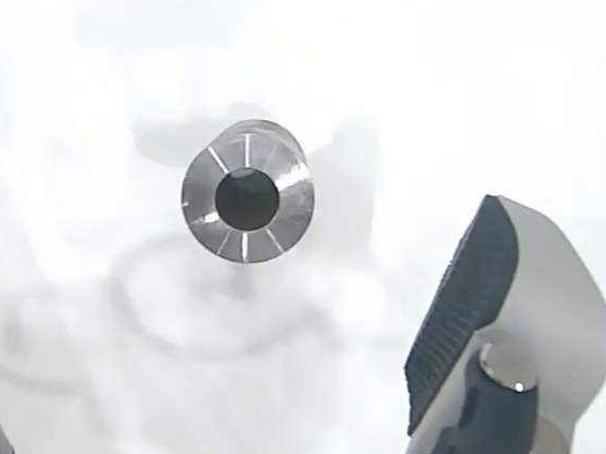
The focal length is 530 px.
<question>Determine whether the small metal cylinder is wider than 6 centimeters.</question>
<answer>No.</answer>
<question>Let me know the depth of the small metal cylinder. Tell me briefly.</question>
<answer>14.3 centimeters or so.</answer>
